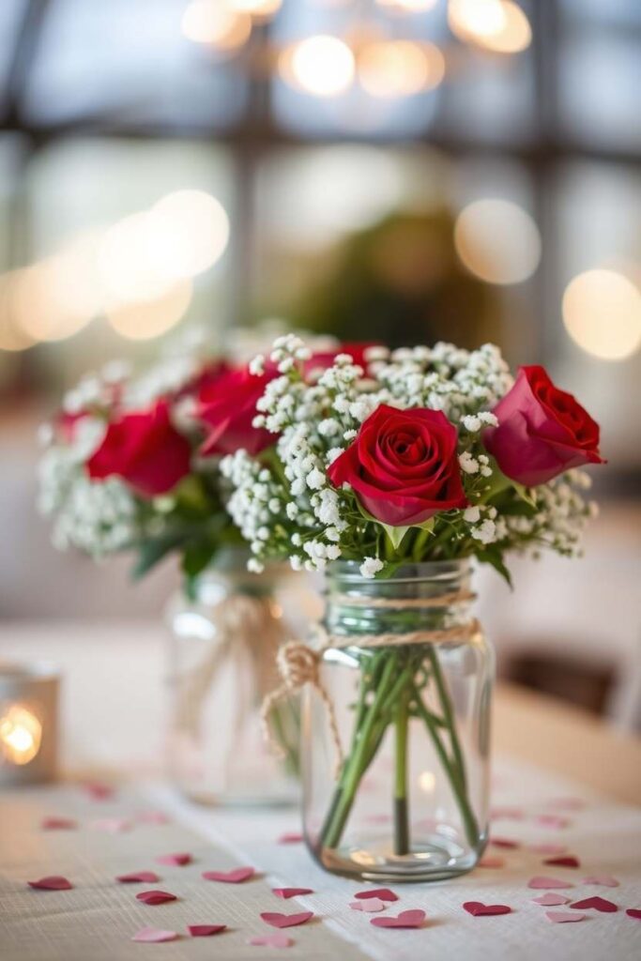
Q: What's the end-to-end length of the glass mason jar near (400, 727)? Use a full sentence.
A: The overall length of the glass mason jar near (400, 727) works out to 16.0 centimetres.
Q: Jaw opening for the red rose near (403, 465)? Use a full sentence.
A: The red rose near (403, 465) is roughly 5.7 centimetres across.
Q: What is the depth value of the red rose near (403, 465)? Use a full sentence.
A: The red rose near (403, 465) lies at roughly 78.8 centimetres from the camera.
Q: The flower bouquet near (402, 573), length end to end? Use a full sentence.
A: The maximum extent of the flower bouquet near (402, 573) is roughly 26.8 centimetres.
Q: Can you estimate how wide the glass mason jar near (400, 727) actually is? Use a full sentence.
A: The span of the glass mason jar near (400, 727) from edge to edge is 9.2 centimetres.
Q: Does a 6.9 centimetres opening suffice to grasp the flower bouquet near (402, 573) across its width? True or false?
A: false
